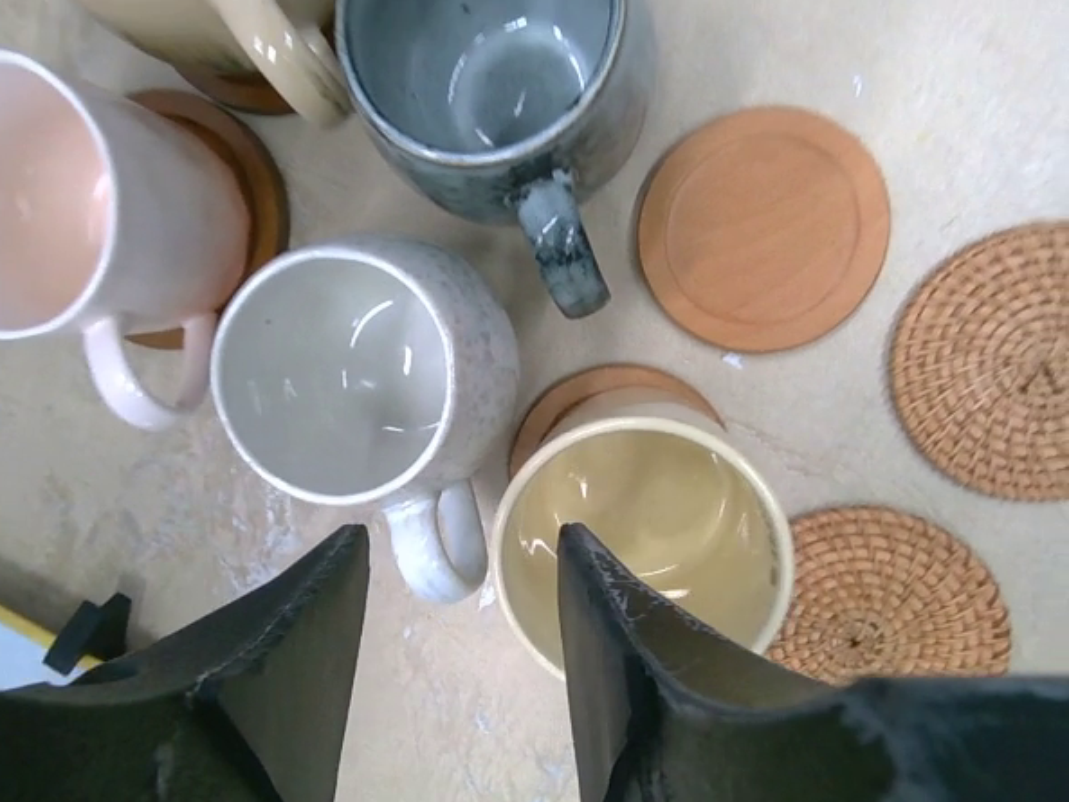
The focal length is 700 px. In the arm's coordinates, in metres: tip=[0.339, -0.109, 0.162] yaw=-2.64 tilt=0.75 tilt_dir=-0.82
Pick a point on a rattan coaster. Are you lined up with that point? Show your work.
Rattan coaster: at (979, 363)
Spot straight below the gripper: (506, 498)
Gap right in the picture ≈ 0.155 m
Gap up in the picture ≈ 0.037 m
Picture right, in the arm's axes = (cos(yaw), sin(yaw)) = (cos(-2.64), sin(-2.64)) = (-0.877, -0.481)
Picture up, in the arm's axes = (-sin(yaw), cos(yaw)) = (0.481, -0.877)
Move = gap right × picture right + gap up × picture up = 0.155 × (-0.877, -0.481) + 0.037 × (0.481, -0.877) = (-0.118, -0.107) m
Target = tip + move = (0.339, -0.109) + (-0.118, -0.107) = (0.221, -0.216) m
Length of the move = √((-0.118)² + (-0.107)²) = 0.159 m
Lined up (within 0.02 m)? 0.159 ≥ 0.02, so no
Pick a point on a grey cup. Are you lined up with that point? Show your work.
Grey cup: at (502, 94)
Spot straight below the gripper: (506, 498)
Gap right in the picture ≈ -0.020 m
Gap up in the picture ≈ 0.136 m
Picture right, in the arm's axes = (cos(yaw), sin(yaw)) = (cos(-2.64), sin(-2.64)) = (-0.877, -0.481)
Picture up, in the arm's axes = (-sin(yaw), cos(yaw)) = (0.481, -0.877)
Move = gap right × picture right + gap up × picture up = -0.020 × (-0.877, -0.481) + 0.136 × (0.481, -0.877) = (0.083, -0.110) m
Target = tip + move = (0.339, -0.109) + (0.083, -0.110) = (0.422, -0.219) m
Length of the move = √(0.083² + (-0.110)²) = 0.138 m
Lined up (within 0.02 m)? 0.138 ≥ 0.02, so no
